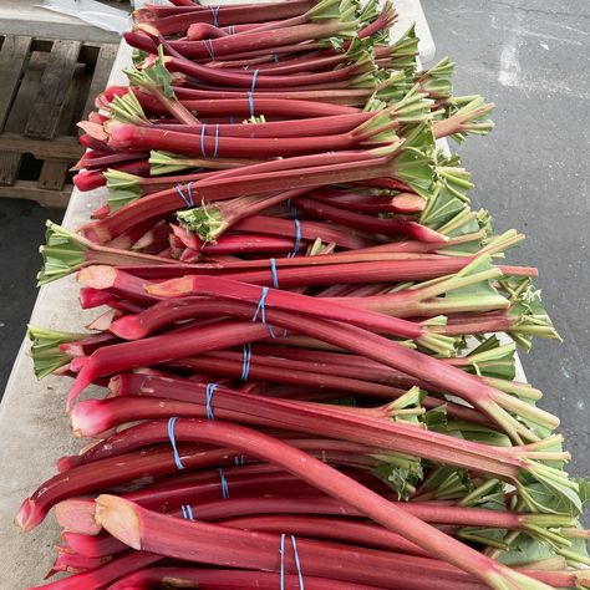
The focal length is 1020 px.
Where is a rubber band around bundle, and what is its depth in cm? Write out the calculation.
Pixel: (174, 442)
Edges: (171, 418), (178, 468)
Apparent size = √((178 − 171)² + (468 − 418)²) = 50 px
True size ≈ 5.5 cm
Depth = focal length × true size ÷ apparent size = 1020 × 5.5 ÷ 50 = 112.2 cm
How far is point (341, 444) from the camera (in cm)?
110.9
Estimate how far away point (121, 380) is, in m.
1.155
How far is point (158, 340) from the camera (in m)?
1.152
